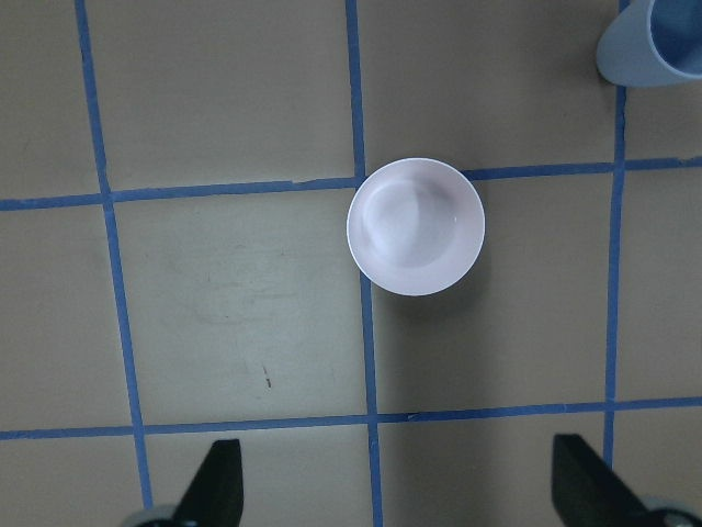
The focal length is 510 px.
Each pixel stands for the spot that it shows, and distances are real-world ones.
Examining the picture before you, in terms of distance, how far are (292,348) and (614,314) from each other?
1.040ft

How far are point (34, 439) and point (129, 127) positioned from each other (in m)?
0.334

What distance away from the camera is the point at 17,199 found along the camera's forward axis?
47.8 cm

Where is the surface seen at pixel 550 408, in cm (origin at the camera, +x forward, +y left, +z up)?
(51.3, -19.8, -14.5)

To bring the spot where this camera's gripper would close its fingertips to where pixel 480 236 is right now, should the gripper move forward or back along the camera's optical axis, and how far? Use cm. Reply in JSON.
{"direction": "forward", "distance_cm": 27.5}

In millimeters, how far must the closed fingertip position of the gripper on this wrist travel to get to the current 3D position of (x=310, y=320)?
342

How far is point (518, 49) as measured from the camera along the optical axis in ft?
1.483

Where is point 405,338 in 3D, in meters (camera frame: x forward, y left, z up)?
(0.501, -0.051, -0.072)

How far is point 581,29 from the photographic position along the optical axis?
0.449 metres

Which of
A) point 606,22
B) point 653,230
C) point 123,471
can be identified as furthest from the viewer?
point 123,471

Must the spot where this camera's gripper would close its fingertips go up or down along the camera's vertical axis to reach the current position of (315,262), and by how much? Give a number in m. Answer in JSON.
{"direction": "up", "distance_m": 0.060}

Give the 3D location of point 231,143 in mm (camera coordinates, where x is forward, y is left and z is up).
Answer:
(468, 112, 112)

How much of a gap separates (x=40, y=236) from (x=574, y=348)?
1.733 ft

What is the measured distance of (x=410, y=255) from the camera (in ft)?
1.579

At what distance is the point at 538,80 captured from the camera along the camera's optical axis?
0.457 meters

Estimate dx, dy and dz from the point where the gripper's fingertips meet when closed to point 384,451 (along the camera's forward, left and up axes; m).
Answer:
(0.362, -0.019, -0.134)

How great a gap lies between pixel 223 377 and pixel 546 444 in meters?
0.336

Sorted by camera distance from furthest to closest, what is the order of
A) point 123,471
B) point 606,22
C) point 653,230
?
1. point 123,471
2. point 653,230
3. point 606,22

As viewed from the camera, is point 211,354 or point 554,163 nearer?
point 554,163

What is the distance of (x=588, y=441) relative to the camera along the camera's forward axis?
0.519 metres

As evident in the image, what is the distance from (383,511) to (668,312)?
13.78 inches

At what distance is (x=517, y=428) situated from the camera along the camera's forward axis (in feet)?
1.695

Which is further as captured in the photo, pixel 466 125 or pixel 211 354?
pixel 211 354

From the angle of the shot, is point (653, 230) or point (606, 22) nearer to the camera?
point (606, 22)

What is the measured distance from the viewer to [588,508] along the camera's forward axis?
123mm

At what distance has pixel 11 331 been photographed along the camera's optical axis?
0.501 metres

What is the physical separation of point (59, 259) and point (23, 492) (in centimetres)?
25.7
